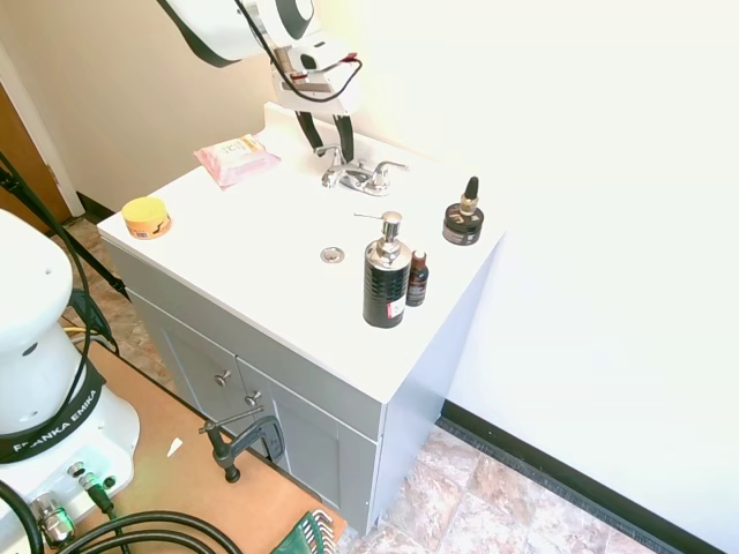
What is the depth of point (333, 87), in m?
0.72
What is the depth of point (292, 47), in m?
0.71
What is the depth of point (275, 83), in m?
0.83
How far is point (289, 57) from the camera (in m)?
0.72
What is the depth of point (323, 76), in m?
0.72
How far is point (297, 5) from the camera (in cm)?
61.3
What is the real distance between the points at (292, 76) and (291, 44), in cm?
5.8
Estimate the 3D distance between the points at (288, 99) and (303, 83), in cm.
6.7
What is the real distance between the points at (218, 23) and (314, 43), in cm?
15.6
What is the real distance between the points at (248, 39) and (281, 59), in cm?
10.7
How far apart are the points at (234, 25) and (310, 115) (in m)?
0.25
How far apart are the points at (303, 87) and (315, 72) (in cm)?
7.3
